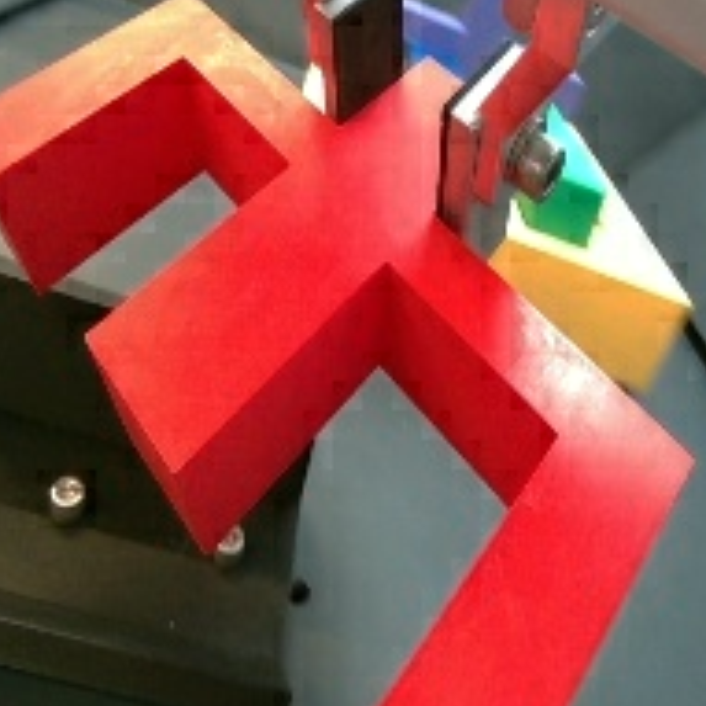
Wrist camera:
> is the point at (648,219) nearer to camera compared to the point at (630,282)
Yes or no?
no
> does the point at (386,101) exceed 10 inches in distance from the camera
Yes or no?
no
> How much is the distance from the point at (386,101) to the point at (648,219), in inches?
18.1
